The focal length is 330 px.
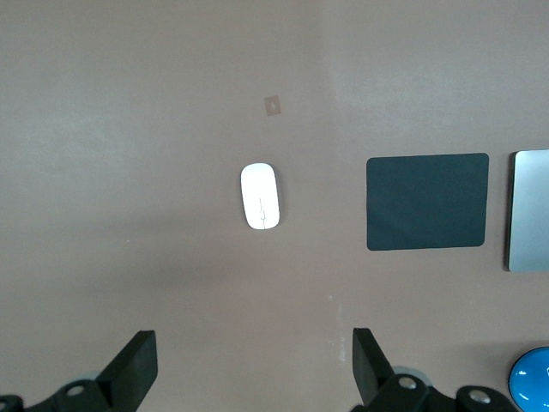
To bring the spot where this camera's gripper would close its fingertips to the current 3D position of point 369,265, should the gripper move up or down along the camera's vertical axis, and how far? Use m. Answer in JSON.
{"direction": "down", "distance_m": 0.037}

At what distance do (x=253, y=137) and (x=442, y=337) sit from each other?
500mm

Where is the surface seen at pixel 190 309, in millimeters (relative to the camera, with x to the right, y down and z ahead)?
(-160, 183, 610)

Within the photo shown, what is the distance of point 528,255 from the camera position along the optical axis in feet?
1.90

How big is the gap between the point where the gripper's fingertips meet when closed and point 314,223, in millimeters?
424

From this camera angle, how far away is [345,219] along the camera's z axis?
1.893ft

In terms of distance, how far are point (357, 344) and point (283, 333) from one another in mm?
505

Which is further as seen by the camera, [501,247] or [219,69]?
[501,247]

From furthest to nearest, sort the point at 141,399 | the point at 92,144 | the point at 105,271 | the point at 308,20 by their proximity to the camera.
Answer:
the point at 105,271 > the point at 92,144 > the point at 308,20 > the point at 141,399

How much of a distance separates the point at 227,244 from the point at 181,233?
84 millimetres

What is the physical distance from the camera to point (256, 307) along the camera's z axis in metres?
0.61

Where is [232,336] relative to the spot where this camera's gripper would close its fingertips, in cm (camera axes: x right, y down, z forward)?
(-7.4, 17.4, 45.3)

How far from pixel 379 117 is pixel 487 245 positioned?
29.7 centimetres

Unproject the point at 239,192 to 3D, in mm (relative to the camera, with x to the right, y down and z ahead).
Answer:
(-64, -29, 573)

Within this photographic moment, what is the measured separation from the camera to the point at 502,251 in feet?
1.91

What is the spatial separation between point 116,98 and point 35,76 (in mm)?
137

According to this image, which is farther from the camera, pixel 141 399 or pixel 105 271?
pixel 105 271

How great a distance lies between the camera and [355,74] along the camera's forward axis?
0.54 meters

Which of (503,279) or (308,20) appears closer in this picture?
(308,20)

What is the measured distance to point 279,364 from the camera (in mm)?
625

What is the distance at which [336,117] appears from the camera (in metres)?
0.55

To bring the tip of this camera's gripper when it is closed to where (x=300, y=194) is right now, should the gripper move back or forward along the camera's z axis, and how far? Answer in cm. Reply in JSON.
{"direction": "forward", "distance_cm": 40.8}

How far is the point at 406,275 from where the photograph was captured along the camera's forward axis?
0.59 m

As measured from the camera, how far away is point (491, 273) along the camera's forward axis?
58.9 cm

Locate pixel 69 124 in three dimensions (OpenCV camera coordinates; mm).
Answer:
(-351, -145, 558)

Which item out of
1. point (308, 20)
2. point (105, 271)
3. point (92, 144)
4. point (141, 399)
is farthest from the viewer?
point (105, 271)

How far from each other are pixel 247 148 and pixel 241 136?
0.02m
